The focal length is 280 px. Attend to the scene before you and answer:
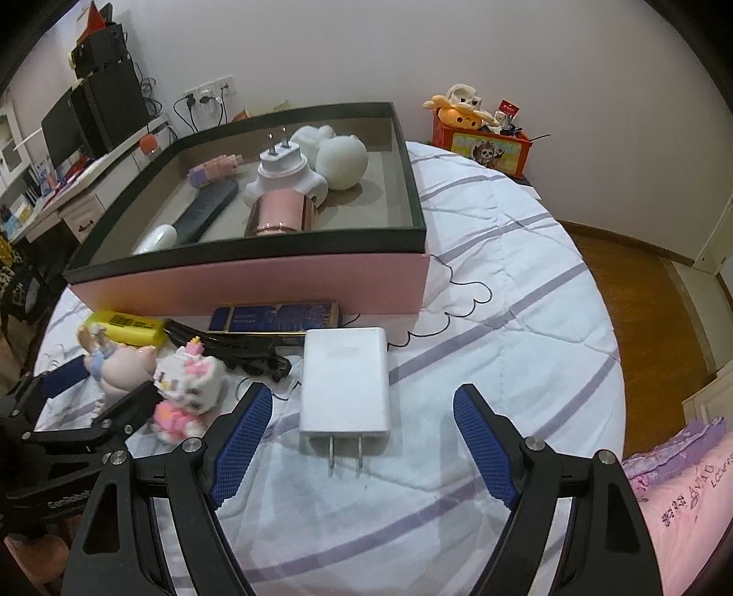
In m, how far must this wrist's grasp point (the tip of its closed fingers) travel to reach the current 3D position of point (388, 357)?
0.03

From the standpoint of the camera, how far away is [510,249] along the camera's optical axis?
0.604 ft

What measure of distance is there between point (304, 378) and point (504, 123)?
1.15 m

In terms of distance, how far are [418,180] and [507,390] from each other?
198mm

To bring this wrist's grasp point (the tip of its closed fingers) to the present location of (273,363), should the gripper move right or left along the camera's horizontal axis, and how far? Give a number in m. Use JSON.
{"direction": "left", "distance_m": 0.046}

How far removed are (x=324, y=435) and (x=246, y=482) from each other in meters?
0.05

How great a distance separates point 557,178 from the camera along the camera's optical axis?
1.01 m

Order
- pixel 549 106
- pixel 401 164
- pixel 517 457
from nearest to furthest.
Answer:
pixel 517 457 → pixel 401 164 → pixel 549 106

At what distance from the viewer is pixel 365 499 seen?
10.6 centimetres

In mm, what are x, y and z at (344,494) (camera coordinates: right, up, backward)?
(-7, -80, -108)

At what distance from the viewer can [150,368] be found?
126 millimetres

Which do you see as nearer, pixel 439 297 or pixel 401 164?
pixel 439 297

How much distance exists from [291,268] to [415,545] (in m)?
0.14

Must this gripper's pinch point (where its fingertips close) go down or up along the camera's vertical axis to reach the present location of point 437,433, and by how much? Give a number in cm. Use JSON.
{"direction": "down", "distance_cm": 1.9}

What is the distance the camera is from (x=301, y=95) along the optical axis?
32.58 inches

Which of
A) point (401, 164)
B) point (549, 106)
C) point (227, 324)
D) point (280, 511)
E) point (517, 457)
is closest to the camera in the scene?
point (517, 457)

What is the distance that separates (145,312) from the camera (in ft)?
0.54

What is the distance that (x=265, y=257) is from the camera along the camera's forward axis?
12.9 cm

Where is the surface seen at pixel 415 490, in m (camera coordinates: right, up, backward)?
(0.024, -0.078, -0.107)

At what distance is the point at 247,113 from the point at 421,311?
1.19 m

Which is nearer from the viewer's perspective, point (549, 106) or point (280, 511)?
point (280, 511)

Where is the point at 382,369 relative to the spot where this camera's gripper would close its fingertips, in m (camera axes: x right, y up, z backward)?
(0.008, 0.012, 0.005)

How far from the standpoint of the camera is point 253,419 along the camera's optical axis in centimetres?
9.5

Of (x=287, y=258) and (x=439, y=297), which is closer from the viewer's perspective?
(x=287, y=258)

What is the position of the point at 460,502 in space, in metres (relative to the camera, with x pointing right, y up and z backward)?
(0.045, -0.084, -0.101)

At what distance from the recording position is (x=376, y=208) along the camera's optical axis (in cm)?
21.5

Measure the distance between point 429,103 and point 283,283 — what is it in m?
0.92
